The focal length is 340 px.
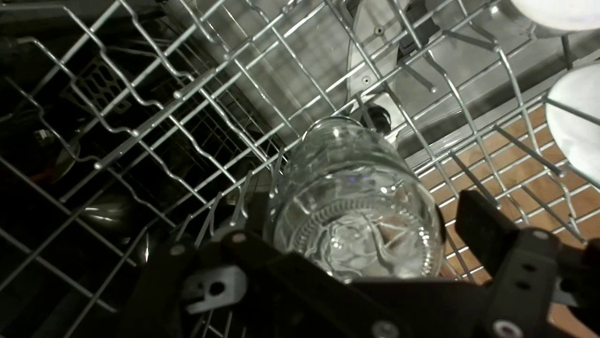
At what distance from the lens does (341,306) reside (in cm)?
7.6

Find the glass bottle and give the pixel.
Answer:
[356, 197]

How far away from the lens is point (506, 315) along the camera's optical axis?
2.84 inches

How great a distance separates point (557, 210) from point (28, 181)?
1.652ft

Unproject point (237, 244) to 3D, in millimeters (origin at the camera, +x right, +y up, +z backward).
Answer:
(-21, -24, -110)

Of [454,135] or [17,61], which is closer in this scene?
[17,61]

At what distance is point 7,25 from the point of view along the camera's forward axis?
24.9 centimetres

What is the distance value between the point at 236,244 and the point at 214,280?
0.015 metres

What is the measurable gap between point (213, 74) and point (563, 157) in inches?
13.06

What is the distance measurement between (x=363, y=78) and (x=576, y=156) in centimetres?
20.4

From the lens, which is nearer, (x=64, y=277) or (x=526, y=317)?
(x=526, y=317)

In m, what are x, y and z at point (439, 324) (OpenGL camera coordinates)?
(0.032, -0.036, -0.081)

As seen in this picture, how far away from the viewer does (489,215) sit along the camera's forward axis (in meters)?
0.133

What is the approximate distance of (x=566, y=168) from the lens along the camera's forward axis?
1.076 ft

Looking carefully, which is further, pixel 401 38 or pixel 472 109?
pixel 472 109

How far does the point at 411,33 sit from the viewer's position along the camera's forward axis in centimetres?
28.0

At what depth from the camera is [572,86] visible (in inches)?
9.78

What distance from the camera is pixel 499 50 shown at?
255 mm
